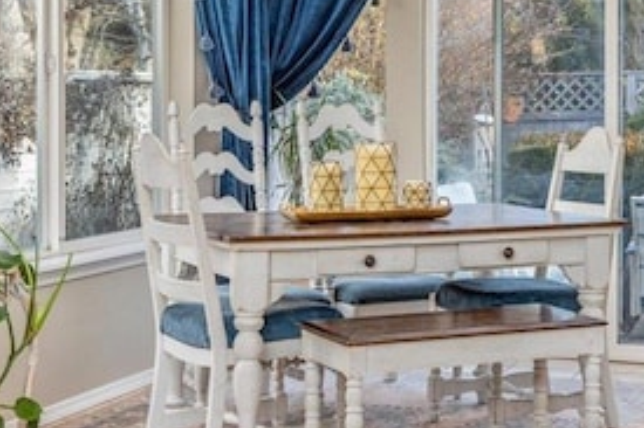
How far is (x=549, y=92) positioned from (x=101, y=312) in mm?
2311

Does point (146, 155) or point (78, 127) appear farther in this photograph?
point (78, 127)

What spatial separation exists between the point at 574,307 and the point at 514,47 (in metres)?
1.78

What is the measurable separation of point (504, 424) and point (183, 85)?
2.16m

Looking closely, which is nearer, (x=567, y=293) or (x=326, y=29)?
(x=567, y=293)

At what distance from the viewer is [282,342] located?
4.38 m

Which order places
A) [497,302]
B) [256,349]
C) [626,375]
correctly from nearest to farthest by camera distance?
[256,349], [497,302], [626,375]

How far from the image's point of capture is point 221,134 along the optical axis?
247 inches

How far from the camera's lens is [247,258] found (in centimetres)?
421

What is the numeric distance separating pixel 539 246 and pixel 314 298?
2.66ft

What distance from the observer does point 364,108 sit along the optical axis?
656 cm

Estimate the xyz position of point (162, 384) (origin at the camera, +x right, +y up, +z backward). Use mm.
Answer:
(-530, -569, -4631)

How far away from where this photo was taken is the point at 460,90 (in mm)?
6458

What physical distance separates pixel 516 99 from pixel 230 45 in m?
1.39

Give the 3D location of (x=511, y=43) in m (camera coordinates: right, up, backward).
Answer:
(0.90, 0.81, -6.38)

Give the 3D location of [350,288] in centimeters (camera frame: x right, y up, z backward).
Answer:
(11, -29, -524)

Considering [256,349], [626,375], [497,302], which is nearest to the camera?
[256,349]

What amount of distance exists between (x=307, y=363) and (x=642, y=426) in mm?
1447

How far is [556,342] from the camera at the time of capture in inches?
166

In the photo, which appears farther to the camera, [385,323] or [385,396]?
[385,396]

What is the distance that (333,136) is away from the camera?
647 cm

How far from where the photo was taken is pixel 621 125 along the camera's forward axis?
20.3 feet

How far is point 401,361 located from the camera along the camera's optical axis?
13.2ft
